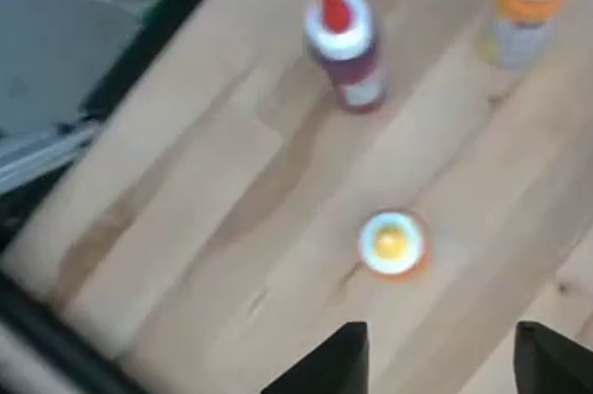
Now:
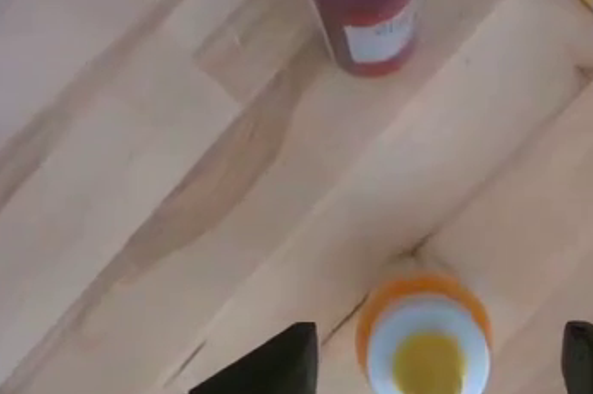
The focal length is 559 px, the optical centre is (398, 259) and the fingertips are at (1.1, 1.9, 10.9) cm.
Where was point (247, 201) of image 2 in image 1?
[290, 198]
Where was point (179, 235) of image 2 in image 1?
[247, 224]
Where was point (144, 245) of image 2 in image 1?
[225, 233]
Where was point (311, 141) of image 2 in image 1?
[327, 157]
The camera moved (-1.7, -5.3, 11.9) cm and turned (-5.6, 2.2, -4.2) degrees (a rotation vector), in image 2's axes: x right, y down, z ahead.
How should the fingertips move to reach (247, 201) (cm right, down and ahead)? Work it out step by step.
In image 1: (290, 198)
Lens distortion: small
Corrected for the turn = (290, 198) rotated by (5.6, -2.2, 4.2) degrees = (273, 132)
Parallax in y = 132 - 201 = -69 px
Pixels from centre = 132 - 259 = -127 px
Depth = (focal length * move down - pixels from centre * move ahead) / parallax = (559 * (-5.3) - (-127) * 11.9) / (-69) = (-2962.7 - (-1511.3)) / (-69) = -1451.4 / (-69) = 21.0 cm
Right of the camera = (x - centre x) * depth / focal length = (247 - 398) * 21.0 / 559 = -5.7 cm
Down from the camera = (y - centre y) * depth / focal length = (201 - 259) * 21.0 / 559 = -2.2 cm
From the fingertips = (right, down, depth) - fingertips = (-5.7, -2.2, 21.0) - (1.1, 1.9, 10.9) = (-6.8, -4.1, 10.1) cm
Between the fingers? no
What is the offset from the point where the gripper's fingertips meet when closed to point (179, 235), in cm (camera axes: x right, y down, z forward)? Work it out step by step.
In image 1: (247, 224)
Lens distortion: small
Corrected for the turn = (247, 224) rotated by (5.6, -2.2, 4.2) degrees = (227, 156)
Parallax in y = 156 - 235 = -79 px
Pixels from centre = 156 - 259 = -103 px
Depth = (focal length * move down - pixels from centre * move ahead) / parallax = (559 * (-5.3) - (-103) * 11.9) / (-79) = (-2962.7 - (-1225.7)) / (-79) = -1737 / (-79) = 22.0 cm
Right of the camera = (x - centre x) * depth / focal length = (179 - 398) * 22.0 / 559 = -8.6 cm
Down from the camera = (y - centre y) * depth / focal length = (235 - 259) * 22.0 / 559 = -0.9 cm
From the fingertips = (right, down, depth) - fingertips = (-8.6, -0.9, 22.0) - (1.1, 1.9, 10.9) = (-9.7, -2.8, 11.1) cm
Between the fingers? no
